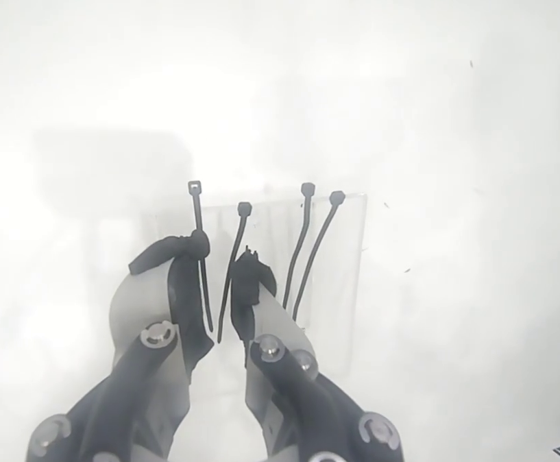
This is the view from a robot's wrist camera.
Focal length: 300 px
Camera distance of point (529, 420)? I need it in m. Point (529, 420) lies at roughly 0.292 m from the camera.
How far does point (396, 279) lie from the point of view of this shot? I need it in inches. Looking through the camera, point (396, 279) is about 8.2 in away.
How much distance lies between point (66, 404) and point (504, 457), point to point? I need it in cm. Measured in 3D, the distance from point (66, 404) to point (504, 457) is 37.2 cm.
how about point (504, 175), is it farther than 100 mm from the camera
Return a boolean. True
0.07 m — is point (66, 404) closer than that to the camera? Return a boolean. False
